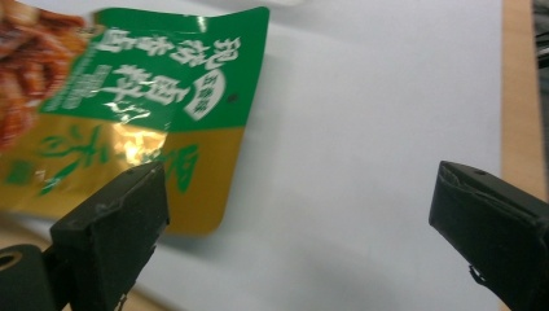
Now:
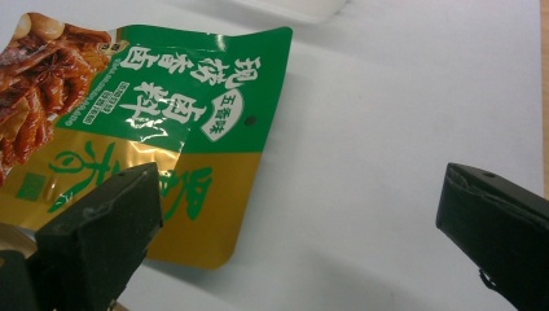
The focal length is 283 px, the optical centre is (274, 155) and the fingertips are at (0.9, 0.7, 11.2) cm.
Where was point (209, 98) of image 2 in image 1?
[192, 79]
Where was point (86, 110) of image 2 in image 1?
[68, 95]
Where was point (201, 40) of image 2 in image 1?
[179, 22]
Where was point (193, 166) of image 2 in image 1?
[180, 144]
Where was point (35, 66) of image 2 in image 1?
[12, 53]
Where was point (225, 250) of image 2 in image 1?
[214, 218]
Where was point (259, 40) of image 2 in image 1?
[237, 21]
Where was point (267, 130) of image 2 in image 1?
[248, 107]
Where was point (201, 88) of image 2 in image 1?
[182, 70]
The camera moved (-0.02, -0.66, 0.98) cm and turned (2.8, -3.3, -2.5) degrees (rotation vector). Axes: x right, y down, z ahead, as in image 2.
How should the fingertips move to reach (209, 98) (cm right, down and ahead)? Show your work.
In image 1: (192, 79)
Lens distortion: small
Without the rotation = (192, 79) rotated by (-2.8, 3.3, 2.5) degrees = (213, 92)
Parallax in y = 92 − 98 = -6 px, too small to triangulate
Estimated depth ≈ 18.7 cm
Right of the camera = (x − centre x) × depth ÷ focal length = (209 − 274) × 18.7 ÷ 283 = -4.3 cm
Down from the camera = (y − centre y) × depth ÷ focal length = (98 − 155) × 18.7 ÷ 283 = -3.8 cm
From the fingertips = (right, down, depth) − fingertips = (-4.3, -3.8, 18.7) − (0.9, 0.7, 11.2) = (-5.2, -4.5, 7.5) cm
Between the fingers? no
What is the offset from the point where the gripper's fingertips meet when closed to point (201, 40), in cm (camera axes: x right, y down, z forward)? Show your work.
In image 1: (179, 22)
Lens distortion: small
Without the rotation = (179, 22) rotated by (-2.8, 3.3, 2.5) degrees = (204, 37)
Parallax in x = 204 − 201 = 3 px, too small to triangulate
Estimated depth ≈ 21.4 cm
Right of the camera = (x − centre x) × depth ÷ focal length = (201 − 274) × 21.4 ÷ 283 = -5.5 cm
Down from the camera = (y − centre y) × depth ÷ focal length = (40 − 155) × 21.4 ÷ 283 = -8.7 cm
From the fingertips = (right, down, depth) − fingertips = (-5.5, -8.7, 21.4) − (0.9, 0.7, 11.2) = (-6.4, -9.4, 10.2) cm
Between the fingers? no
